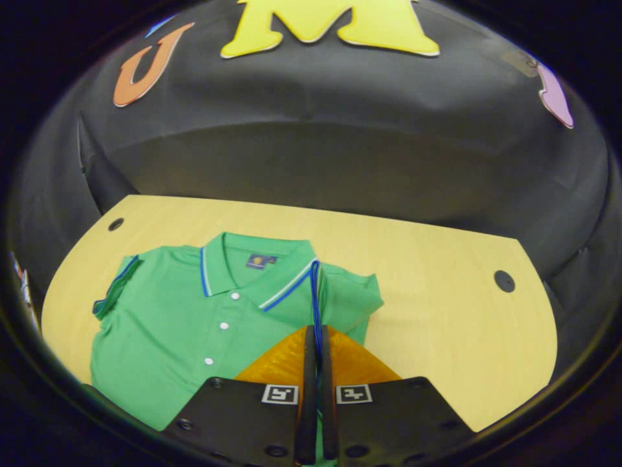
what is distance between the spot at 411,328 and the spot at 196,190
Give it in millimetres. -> Approx. 504 mm
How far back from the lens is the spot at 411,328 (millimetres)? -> Approx. 199 mm
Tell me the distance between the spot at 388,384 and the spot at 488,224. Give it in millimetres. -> Approx. 451 mm
